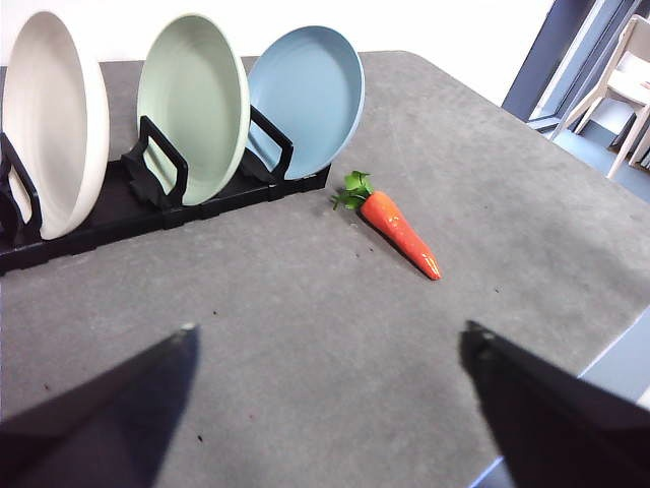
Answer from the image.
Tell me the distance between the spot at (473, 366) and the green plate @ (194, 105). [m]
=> I'd say 0.491 m.
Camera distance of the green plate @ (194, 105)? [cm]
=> Roughly 53.1 cm.
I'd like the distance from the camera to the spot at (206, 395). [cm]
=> About 38.7 cm from the camera.
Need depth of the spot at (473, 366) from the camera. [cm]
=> Approximately 12.5 cm.
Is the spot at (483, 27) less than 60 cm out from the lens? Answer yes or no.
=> No
